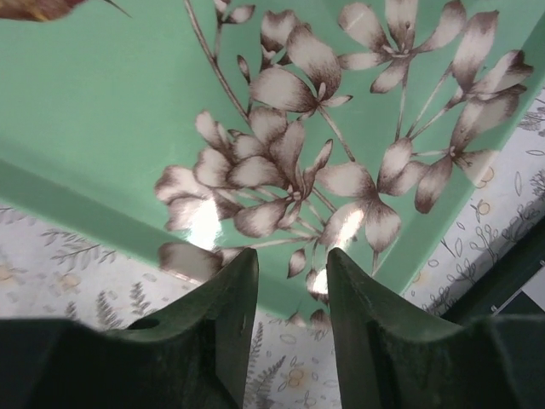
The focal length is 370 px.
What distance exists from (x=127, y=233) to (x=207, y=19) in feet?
0.348

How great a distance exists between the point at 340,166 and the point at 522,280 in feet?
0.390

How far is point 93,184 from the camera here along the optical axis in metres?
0.181

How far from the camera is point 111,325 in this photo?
209mm

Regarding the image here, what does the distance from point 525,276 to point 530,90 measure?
0.320ft

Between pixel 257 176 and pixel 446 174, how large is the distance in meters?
0.098

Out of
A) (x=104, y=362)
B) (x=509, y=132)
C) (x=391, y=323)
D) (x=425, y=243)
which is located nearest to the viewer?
(x=104, y=362)

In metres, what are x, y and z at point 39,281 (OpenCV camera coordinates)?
(-0.122, 0.040, 0.198)

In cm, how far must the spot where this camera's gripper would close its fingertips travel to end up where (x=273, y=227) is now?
4.4

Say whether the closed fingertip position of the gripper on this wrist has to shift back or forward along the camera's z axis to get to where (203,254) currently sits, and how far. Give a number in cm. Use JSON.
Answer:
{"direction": "forward", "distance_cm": 4.4}

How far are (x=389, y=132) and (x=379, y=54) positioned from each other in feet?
0.121

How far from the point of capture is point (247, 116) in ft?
0.572

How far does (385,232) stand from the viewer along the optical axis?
196 millimetres

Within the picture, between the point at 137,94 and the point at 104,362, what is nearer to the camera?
the point at 104,362

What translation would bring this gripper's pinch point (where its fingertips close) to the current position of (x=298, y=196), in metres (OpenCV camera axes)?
(0.005, -0.024, 0.039)

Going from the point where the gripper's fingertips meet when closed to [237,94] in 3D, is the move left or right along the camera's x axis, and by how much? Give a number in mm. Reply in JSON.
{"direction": "left", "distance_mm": 24}

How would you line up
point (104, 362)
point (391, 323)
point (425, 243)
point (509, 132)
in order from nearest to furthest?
point (104, 362), point (391, 323), point (509, 132), point (425, 243)

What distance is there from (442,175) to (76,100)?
18.0 centimetres

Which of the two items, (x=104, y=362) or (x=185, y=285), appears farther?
(x=185, y=285)

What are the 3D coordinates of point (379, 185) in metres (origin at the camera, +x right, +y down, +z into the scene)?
(0.055, -0.010, 0.188)

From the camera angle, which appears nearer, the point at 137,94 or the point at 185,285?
the point at 137,94

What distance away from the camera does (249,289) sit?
0.110 m

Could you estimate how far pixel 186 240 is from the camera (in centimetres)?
19.2

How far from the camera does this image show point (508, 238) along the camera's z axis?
206mm

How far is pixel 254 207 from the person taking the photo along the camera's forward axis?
18.8 cm

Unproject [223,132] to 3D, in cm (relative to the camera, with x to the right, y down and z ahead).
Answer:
(-2.3, -3.4, 17.6)

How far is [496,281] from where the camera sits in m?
0.198
